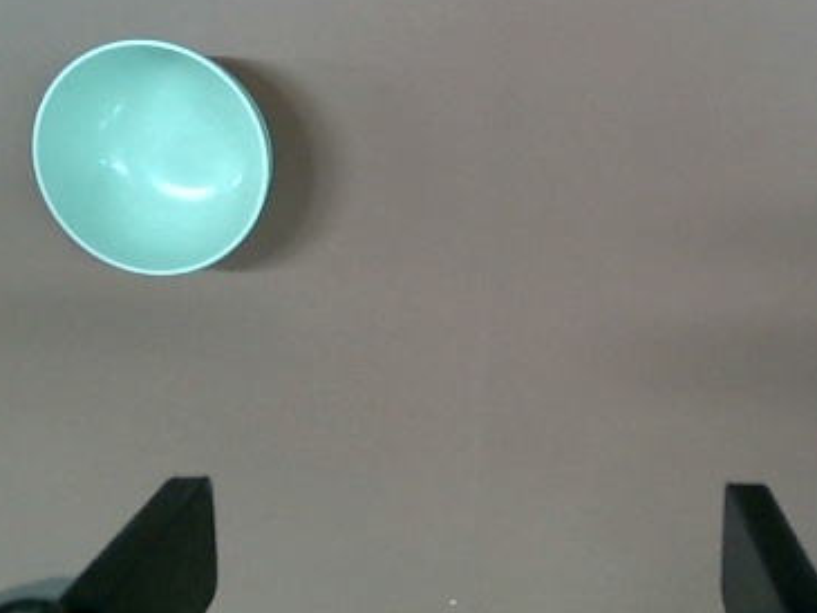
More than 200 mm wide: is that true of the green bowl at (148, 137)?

No

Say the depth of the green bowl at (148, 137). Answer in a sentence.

Measured from the camera, the green bowl at (148, 137) is 530 mm away.

